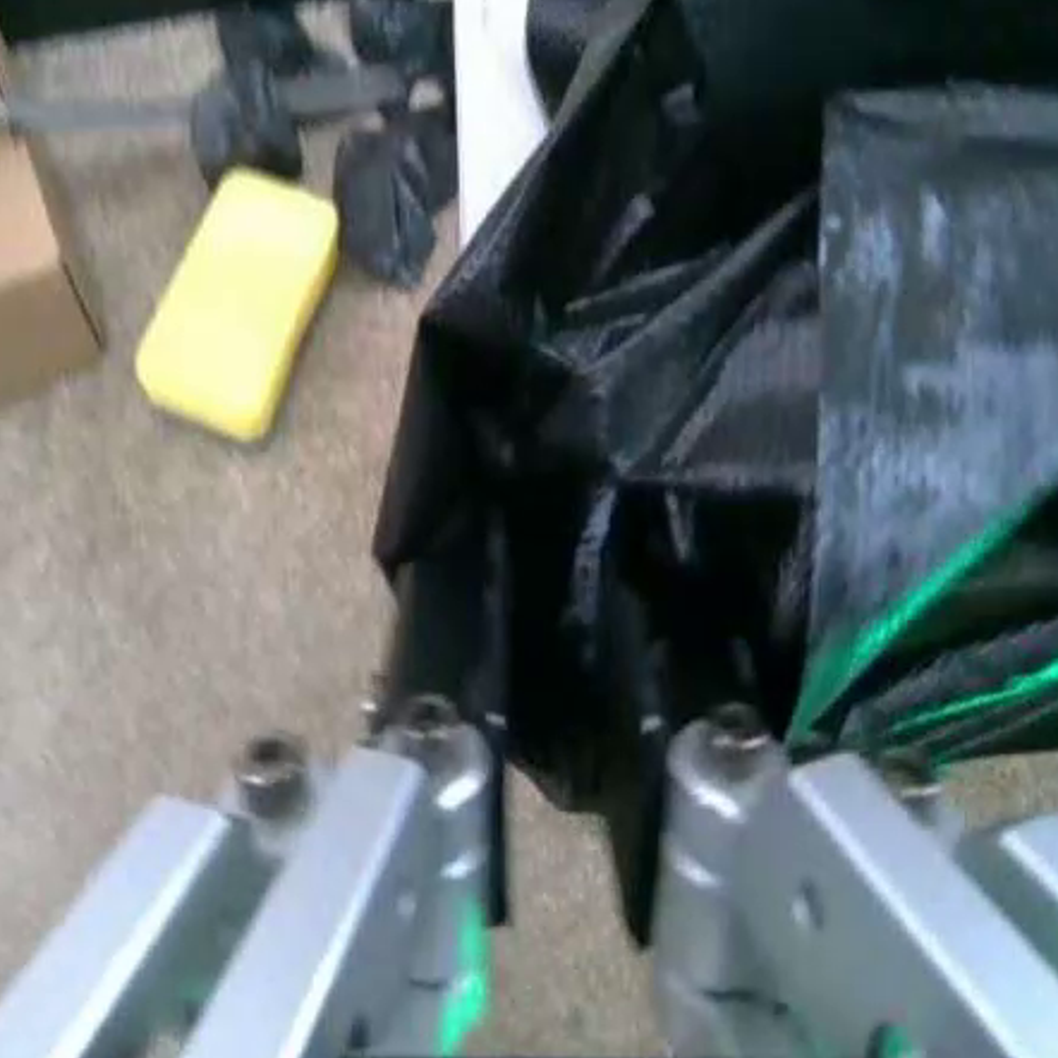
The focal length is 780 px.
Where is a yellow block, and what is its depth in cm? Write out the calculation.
Location: (216, 353)
Edges: (175, 275), (304, 328)
Apparent size = √((304 - 175)² + (328 - 275)²) = 139 px
Real size ≈ 7.7 cm
Distance from the camera = focal length × real size / apparent size = 780 × 7.7 / 139 = 43.2 cm
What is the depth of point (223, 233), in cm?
44.9
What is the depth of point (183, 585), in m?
0.42
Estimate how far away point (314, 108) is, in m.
0.50
